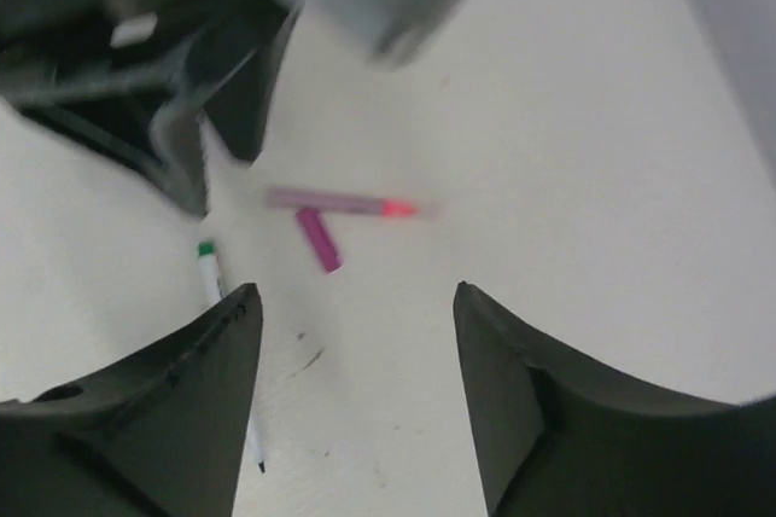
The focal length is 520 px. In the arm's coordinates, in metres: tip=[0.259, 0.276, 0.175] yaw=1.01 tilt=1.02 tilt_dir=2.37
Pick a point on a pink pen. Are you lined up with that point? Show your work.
Pink pen: pixel (283, 197)
Where the gripper would land if lowered straight down: (270, 290)
Error right in the picture ≈ 0.007 m
Error up in the picture ≈ 0.057 m
Picture right, in the arm's axes = (cos(yaw), sin(yaw)) = (cos(1.01), sin(1.01)) = (0.532, 0.847)
Picture up, in the arm's axes = (-sin(yaw), cos(yaw)) = (-0.847, 0.532)
Move = error right * picture right + error up * picture up = 0.007 * (0.532, 0.847) + 0.057 * (-0.847, 0.532) = (-0.045, 0.036) m
Goal = tip + move = (0.259, 0.276) + (-0.045, 0.036) = (0.214, 0.312) m
Distance to move = sqrt((-0.045)^2 + 0.036^2) = 0.058 m
Lined up (within 0.02 m)? 0.058 >= 0.02, so no
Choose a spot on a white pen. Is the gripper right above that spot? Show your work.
White pen: pixel (208, 254)
Where the gripper would land if lowered straight down: (270, 290)
Error right in the picture ≈ -0.037 m
Error up in the picture ≈ 0.021 m
Picture right, in the arm's axes = (cos(yaw), sin(yaw)) = (cos(1.01), sin(1.01)) = (0.532, 0.847)
Picture up, in the arm's axes = (-sin(yaw), cos(yaw)) = (-0.847, 0.532)
Move = error right * picture right + error up * picture up = -0.037 * (0.532, 0.847) + 0.021 * (-0.847, 0.532) = (-0.037, -0.020) m
Goal = tip + move = (0.259, 0.276) + (-0.037, -0.020) = (0.222, 0.256) m
Distance to move = sqrt((-0.037)^2 + (-0.020)^2) = 0.042 m
Lined up (within 0.02 m)? 0.042 >= 0.02, so no
